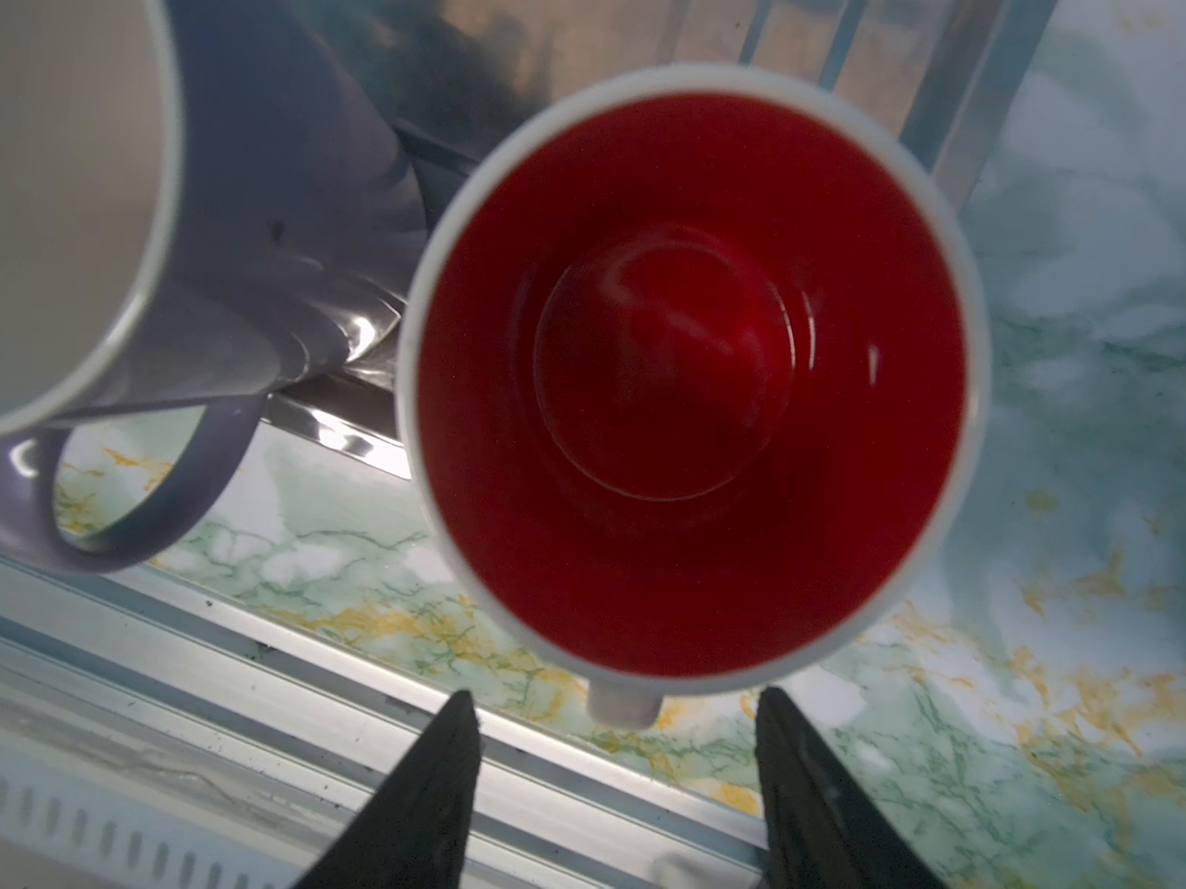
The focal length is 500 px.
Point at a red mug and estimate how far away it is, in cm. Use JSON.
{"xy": [696, 350], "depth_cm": 14.2}
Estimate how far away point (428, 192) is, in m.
0.146
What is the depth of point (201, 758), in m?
0.186
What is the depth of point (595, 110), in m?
0.063
